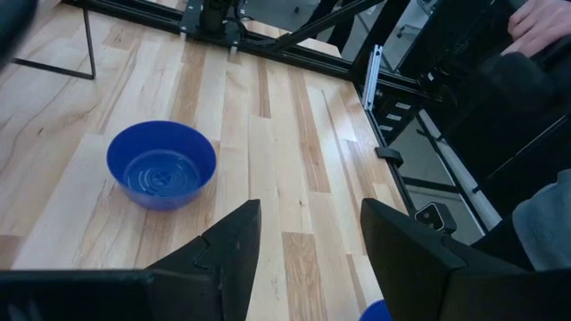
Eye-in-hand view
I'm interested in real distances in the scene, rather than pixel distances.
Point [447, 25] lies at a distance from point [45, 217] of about 353.7 cm.
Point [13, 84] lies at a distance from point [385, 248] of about 52.8 cm.
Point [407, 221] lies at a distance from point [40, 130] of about 44.9 cm.
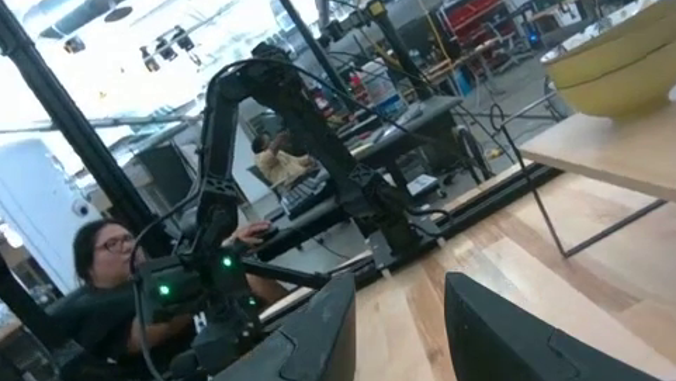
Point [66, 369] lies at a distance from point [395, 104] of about 127.2 cm.
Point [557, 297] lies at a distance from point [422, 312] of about 18.7 cm.
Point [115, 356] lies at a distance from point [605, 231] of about 86.3 cm.
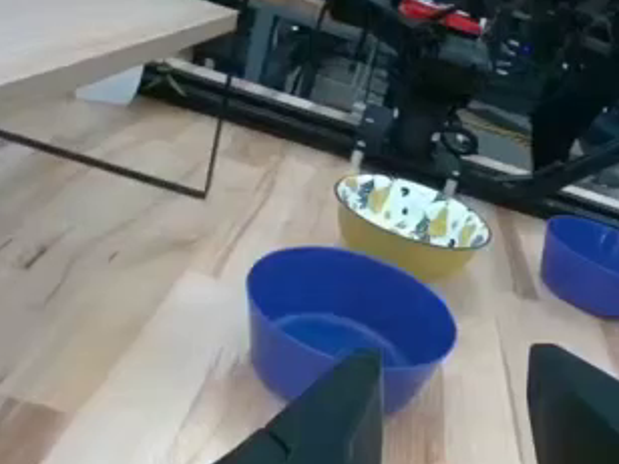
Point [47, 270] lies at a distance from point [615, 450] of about 39.0 cm.
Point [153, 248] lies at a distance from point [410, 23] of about 36.6 cm.
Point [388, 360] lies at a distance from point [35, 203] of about 26.8 cm.
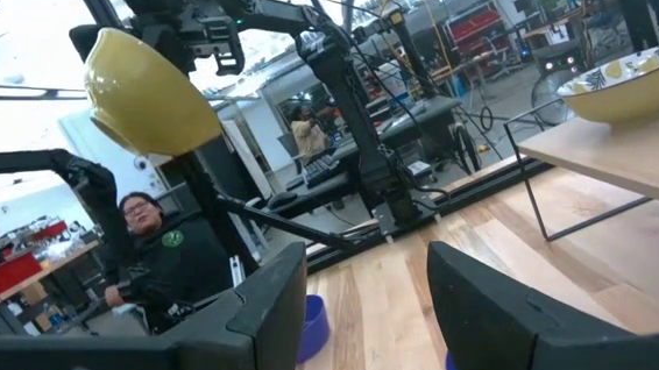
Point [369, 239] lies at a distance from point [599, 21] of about 390.7 cm.
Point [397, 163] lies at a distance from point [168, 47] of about 49.6 cm.
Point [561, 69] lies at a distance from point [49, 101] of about 498.5 cm.
